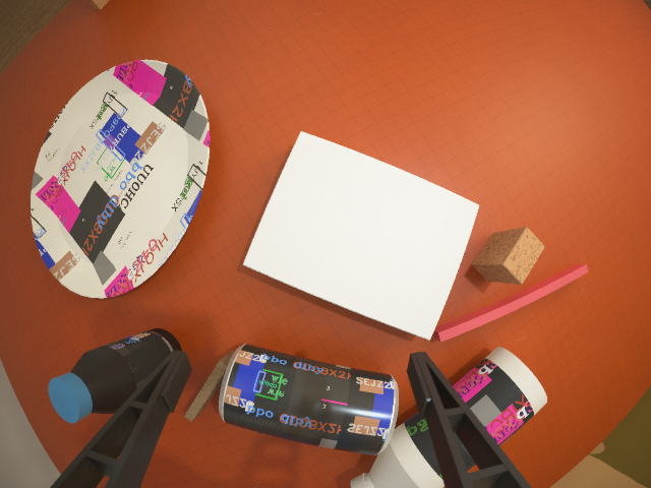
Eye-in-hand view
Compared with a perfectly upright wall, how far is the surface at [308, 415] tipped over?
About 80 degrees.
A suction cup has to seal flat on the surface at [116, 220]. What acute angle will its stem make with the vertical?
About 0 degrees.
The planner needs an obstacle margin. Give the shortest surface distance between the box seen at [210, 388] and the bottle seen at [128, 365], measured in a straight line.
About 31 mm.
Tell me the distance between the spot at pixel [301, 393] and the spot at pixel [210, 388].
About 83 mm.
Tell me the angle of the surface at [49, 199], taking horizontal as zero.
About 31 degrees.
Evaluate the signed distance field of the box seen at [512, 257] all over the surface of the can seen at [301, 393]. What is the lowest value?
About 112 mm.
